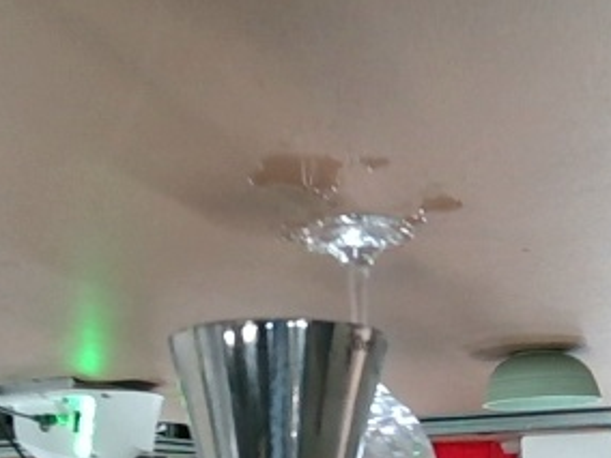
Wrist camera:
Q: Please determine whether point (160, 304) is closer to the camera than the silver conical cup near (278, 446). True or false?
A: False.
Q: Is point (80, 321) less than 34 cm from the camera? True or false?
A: False.
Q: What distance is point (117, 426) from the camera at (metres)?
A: Point (117, 426) sits 1.064 m from the camera.
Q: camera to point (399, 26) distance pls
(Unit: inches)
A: Along the camera's viewing axis, point (399, 26) is 11.0 in out.
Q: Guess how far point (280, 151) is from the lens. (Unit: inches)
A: Along the camera's viewing axis, point (280, 151) is 14.8 in out.
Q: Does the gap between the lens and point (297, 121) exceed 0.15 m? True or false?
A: True.
